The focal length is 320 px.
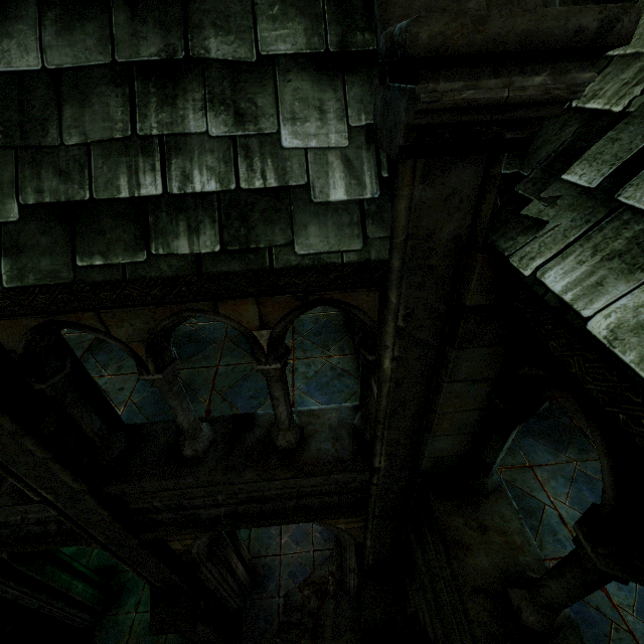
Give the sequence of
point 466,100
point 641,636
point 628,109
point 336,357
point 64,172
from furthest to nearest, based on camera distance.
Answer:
point 336,357
point 641,636
point 64,172
point 628,109
point 466,100

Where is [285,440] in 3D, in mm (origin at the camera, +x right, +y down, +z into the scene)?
(-386, 1242, 3383)

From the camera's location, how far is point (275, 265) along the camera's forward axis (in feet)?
5.94

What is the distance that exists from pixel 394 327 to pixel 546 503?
3.40 m

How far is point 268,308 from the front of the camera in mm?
2367

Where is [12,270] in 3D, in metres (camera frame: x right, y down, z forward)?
(-1.70, -0.28, 1.77)

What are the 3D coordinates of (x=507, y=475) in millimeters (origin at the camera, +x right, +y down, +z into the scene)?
(2298, 1900, 3986)

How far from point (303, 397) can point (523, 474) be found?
10.2 feet

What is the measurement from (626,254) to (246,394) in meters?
4.94

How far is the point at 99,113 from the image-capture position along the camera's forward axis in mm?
1813

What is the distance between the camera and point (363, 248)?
182 centimetres

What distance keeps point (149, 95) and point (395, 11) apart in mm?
1400

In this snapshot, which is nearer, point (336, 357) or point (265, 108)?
point (265, 108)

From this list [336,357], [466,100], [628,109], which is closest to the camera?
[466,100]

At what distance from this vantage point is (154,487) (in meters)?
3.26

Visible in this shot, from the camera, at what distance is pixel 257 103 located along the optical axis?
184cm

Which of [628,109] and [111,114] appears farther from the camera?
[111,114]

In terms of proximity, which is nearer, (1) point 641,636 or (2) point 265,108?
(2) point 265,108

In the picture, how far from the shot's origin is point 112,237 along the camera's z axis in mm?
1793

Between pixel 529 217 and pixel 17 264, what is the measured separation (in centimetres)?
274

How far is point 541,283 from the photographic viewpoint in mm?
1421

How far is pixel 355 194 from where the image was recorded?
1.82 m

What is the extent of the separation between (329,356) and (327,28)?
4659 millimetres
